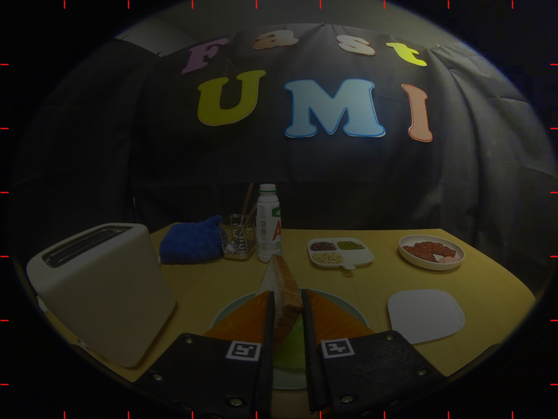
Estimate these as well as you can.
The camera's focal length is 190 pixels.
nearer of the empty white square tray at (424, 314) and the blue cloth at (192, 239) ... The empty white square tray
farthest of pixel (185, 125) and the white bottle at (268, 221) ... Pixel (185, 125)
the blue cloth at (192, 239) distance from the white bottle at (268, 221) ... 21.5 centimeters
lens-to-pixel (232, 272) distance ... 40.7 centimeters
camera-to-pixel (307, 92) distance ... 58.3 centimeters
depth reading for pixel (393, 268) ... 38.0 centimeters
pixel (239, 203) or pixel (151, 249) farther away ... Pixel (239, 203)
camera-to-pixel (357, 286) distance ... 33.4 centimeters
